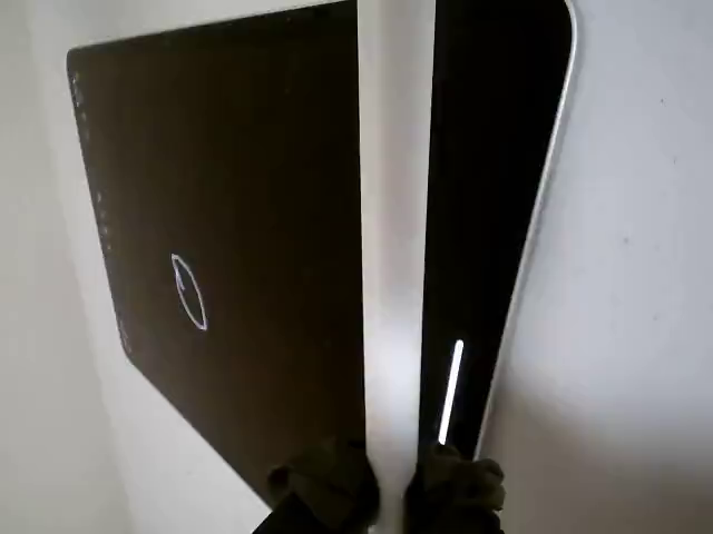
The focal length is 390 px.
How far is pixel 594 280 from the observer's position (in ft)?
0.205

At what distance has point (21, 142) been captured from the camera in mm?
336

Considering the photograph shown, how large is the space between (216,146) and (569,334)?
116 millimetres

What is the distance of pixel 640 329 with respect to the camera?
0.060 meters

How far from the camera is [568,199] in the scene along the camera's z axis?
6.2 cm

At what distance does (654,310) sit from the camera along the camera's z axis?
58 millimetres

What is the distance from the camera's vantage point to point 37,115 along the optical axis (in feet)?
1.092

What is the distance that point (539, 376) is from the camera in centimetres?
7.3

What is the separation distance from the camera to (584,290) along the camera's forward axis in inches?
2.52

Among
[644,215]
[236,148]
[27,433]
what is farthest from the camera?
[27,433]

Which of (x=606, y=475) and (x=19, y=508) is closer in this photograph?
(x=606, y=475)

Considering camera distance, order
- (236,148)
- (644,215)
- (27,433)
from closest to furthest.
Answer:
(644,215) < (236,148) < (27,433)

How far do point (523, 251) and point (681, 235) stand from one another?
0.021 meters

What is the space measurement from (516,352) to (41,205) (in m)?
0.421

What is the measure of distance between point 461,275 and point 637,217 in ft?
0.095

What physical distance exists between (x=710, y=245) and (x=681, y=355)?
17 millimetres

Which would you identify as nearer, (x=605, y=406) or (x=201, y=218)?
(x=605, y=406)

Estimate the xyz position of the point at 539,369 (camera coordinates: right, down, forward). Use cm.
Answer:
(4.0, 1.5, 7.3)

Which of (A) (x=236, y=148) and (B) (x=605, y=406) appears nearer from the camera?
(B) (x=605, y=406)

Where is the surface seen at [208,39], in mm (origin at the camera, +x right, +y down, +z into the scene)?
(-35, -76, 117)

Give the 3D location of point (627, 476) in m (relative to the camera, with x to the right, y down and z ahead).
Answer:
(0.054, 0.033, 0.068)

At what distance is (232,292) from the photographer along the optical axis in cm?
15.3

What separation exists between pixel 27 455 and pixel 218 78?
466 millimetres
